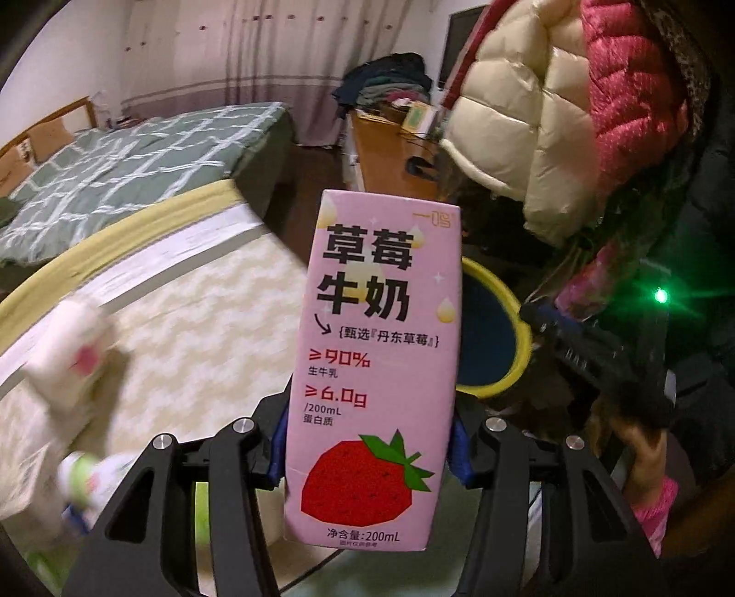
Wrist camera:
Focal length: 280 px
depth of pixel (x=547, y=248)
The camera is 468 millimeters from pixel (x=547, y=248).
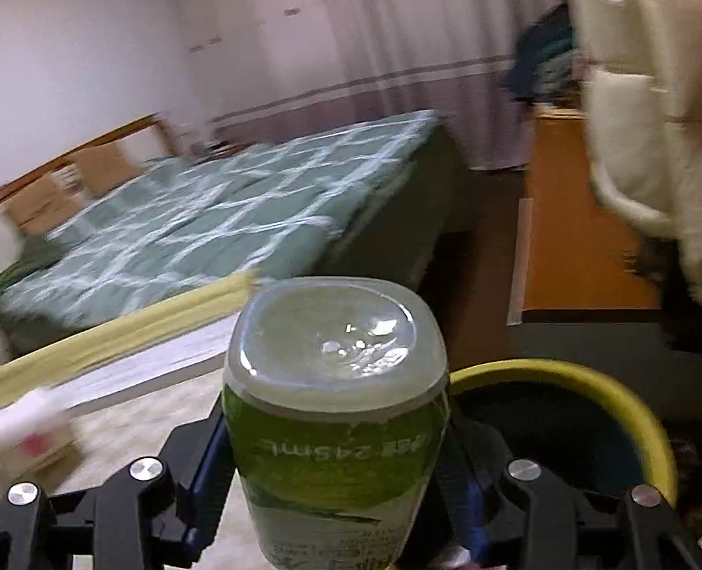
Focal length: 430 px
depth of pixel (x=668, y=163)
The camera is 238 millimeters from pixel (x=668, y=163).
